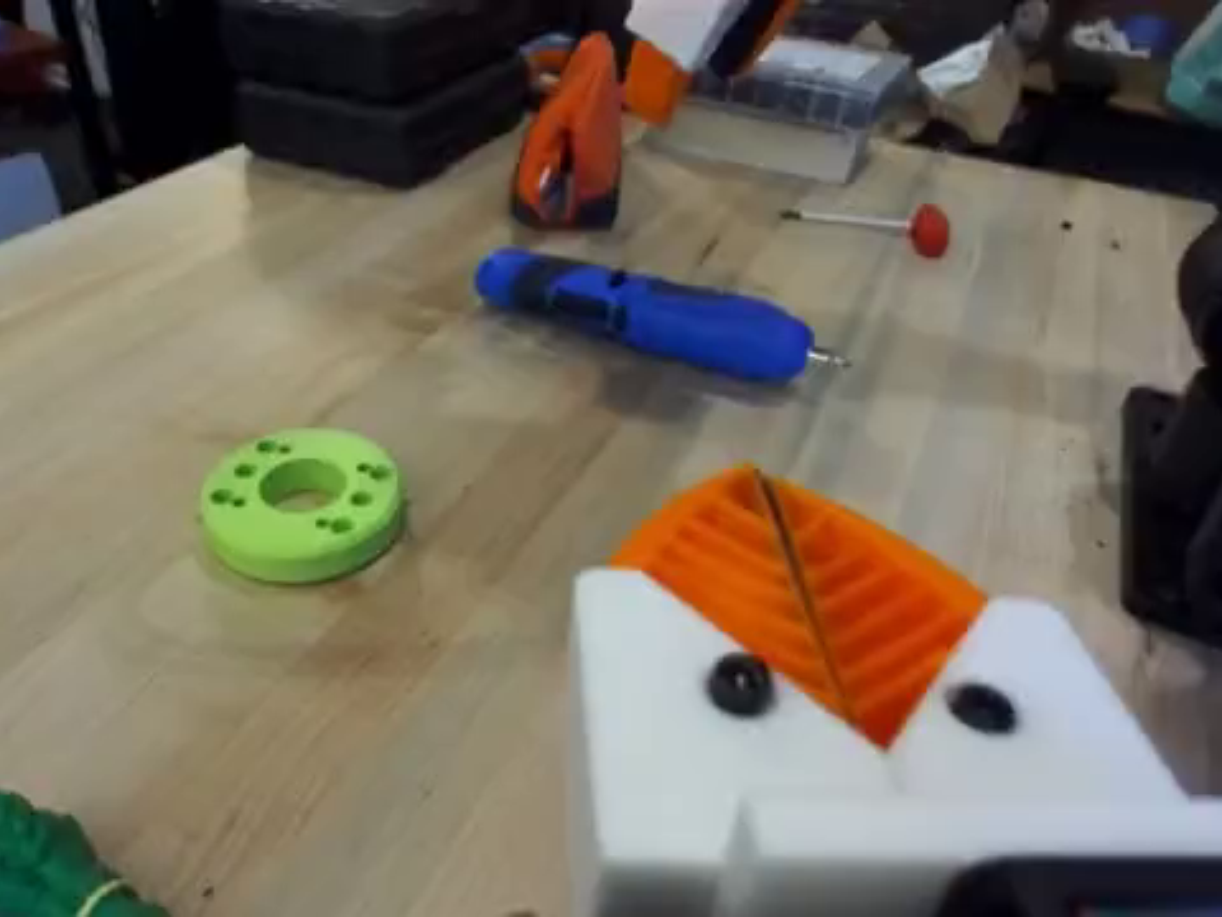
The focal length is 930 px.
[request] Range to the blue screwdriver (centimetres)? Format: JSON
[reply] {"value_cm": 51.4}
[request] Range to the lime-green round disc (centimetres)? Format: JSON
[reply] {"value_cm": 43.3}
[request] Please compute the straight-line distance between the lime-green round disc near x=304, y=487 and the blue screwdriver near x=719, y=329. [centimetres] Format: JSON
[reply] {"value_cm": 24.1}
